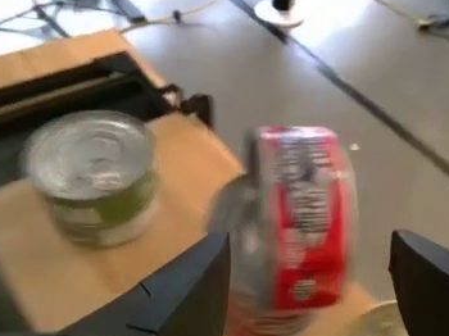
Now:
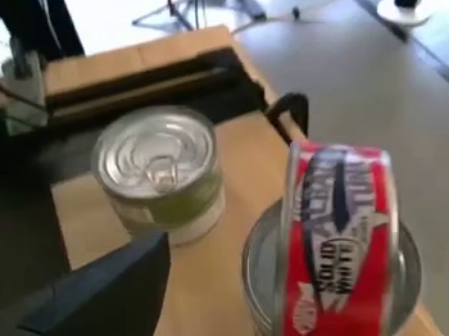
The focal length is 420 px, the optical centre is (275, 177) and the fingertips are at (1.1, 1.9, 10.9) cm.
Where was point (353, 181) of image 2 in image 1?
[313, 150]
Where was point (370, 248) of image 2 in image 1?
[334, 196]
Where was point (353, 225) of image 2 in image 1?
[319, 181]
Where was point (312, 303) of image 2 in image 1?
[299, 243]
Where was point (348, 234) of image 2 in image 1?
[317, 188]
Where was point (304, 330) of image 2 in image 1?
[295, 265]
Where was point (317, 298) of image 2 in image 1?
[303, 238]
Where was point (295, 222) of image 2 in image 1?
[276, 184]
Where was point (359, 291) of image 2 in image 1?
[331, 230]
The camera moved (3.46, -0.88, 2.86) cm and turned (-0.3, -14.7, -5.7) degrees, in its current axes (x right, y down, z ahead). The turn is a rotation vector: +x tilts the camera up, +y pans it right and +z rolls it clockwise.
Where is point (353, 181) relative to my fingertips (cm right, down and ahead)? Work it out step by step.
Same point in image 1: (313, 150)
Lens distortion: small
With the camera's turn undone = (313, 150) rotated by (0.3, 14.7, 5.7) degrees = (429, 156)
Parallax in x = 429 − 353 = 76 px
Pixels from centre = 429 − 275 = 154 px
Depth = (focal length × move right − pixels from centre × move ahead) / parallax = (420 × 3.46 − 154 × 2.86) / 76 = (1453.2 − 440.44) / 76 = 1012.76 / 76 = 13.3 cm
Right of the camera = (x − centre x) × depth / focal length = (353 − 275) × 13.3 / 420 = 2.5 cm
Down from the camera = (y − centre y) × depth / focal length = (181 − 177) × 13.3 / 420 = 0.1 cm
From the fingertips = (right, down, depth) − fingertips = (2.5, 0.1, 13.3) − (1.1, 1.9, 10.9) = (1.4, -1.8, 2.4) cm
Between the fingers? no
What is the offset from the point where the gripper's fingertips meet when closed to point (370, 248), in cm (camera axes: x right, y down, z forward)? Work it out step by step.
Same point in image 1: (334, 196)
Lens distortion: small
With the camera's turn undone = (334, 196) rotated by (0.3, 14.7, 5.7) degrees = (448, 207)
Parallax in x = 448 − 370 = 78 px
Pixels from centre = 448 − 275 = 173 px
Depth = (focal length × move right − pixels from centre × move ahead) / parallax = (420 × 3.46 − 173 × 2.86) / 78 = (1453.2 − 494.78) / 78 = 958.42 / 78 = 12.3 cm
Right of the camera = (x − centre x) × depth / focal length = (370 − 275) × 12.3 / 420 = 2.8 cm
Down from the camera = (y − centre y) × depth / focal length = (248 − 177) × 12.3 / 420 = 2.1 cm
From the fingertips = (right, down, depth) − fingertips = (2.8, 2.1, 12.3) − (1.1, 1.9, 10.9) = (1.7, 0.2, 1.4) cm
Between the fingers? maybe
